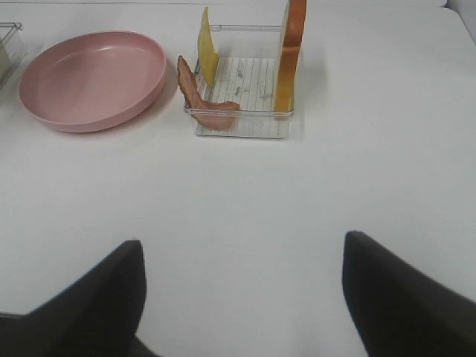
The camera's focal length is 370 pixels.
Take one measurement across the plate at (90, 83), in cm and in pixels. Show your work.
Real size ≈ 19.9 cm
Edges: (22, 102), (166, 61)
Size in the image = √((166 - 22)² + (102 - 61)²) = 150 px
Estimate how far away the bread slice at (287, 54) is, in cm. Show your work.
Real size ≈ 2.2 cm
Edges: (278, 53), (297, 56)
Size in the image = √((297 - 278)² + (56 - 53)²) = 19 px
Distance from the camera = focal length × real size / size in the image = 370 × 2.2 / 19 = 42.8 cm
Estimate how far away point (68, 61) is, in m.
0.58
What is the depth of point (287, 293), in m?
0.35
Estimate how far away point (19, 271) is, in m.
0.37
